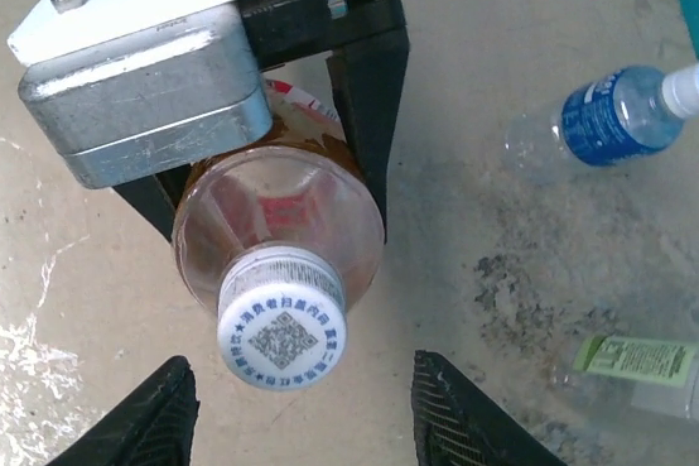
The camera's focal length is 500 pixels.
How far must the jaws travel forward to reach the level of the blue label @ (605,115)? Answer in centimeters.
25.9 centimeters.
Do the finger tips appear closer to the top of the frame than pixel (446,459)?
Yes.
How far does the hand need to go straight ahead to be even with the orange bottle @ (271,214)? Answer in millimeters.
53 millimeters forward.
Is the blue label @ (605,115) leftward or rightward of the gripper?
Confirmed: right.
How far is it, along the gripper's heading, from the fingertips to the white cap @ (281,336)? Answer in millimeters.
Around 15 millimeters forward.
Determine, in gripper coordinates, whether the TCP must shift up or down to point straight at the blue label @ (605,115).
You'd move down.
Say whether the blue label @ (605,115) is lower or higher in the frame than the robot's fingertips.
In the frame, the blue label @ (605,115) appears higher than the robot's fingertips.
